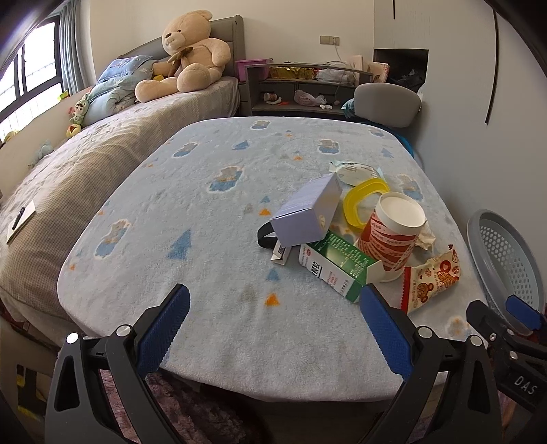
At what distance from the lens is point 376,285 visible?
0.688 ft

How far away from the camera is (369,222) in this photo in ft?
0.668

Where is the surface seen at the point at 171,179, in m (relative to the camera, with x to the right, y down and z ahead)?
(-0.206, -0.107, 0.373)

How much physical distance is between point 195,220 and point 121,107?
5.279ft

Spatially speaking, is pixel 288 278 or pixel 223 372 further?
pixel 288 278

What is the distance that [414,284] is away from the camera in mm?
163

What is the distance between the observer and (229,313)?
0.196m

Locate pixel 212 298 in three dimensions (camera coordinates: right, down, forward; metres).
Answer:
(-0.065, 0.069, 0.207)

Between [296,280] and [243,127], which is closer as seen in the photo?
[296,280]

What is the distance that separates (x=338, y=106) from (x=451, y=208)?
3.381 ft

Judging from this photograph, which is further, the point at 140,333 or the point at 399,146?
the point at 399,146

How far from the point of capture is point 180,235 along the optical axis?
27.0 cm

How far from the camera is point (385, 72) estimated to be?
106.2cm

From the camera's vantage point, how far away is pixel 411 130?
871 mm

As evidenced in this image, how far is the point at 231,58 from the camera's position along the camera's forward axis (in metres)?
1.262

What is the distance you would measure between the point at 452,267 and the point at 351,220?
0.499 feet

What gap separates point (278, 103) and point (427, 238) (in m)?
1.398
